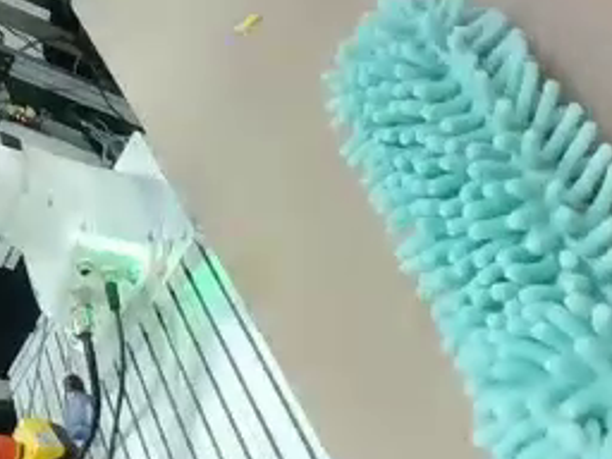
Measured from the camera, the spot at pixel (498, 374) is 34.8 cm away.
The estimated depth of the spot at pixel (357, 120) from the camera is 46.8 cm.
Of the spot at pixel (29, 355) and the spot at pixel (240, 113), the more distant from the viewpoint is the spot at pixel (29, 355).
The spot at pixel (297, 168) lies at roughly 54.6 cm from the camera.
